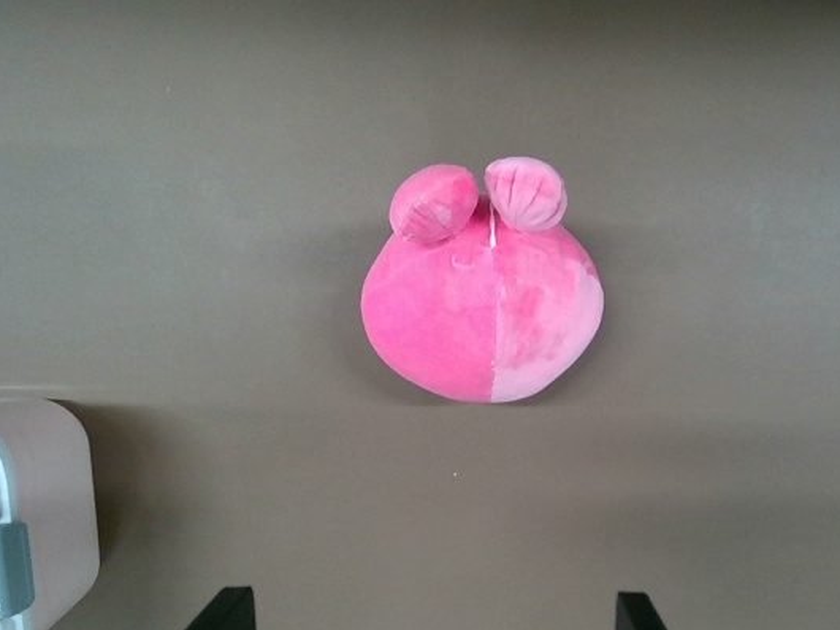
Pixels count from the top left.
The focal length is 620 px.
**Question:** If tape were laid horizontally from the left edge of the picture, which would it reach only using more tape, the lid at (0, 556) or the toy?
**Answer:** the toy

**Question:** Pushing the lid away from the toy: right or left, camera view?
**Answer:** left

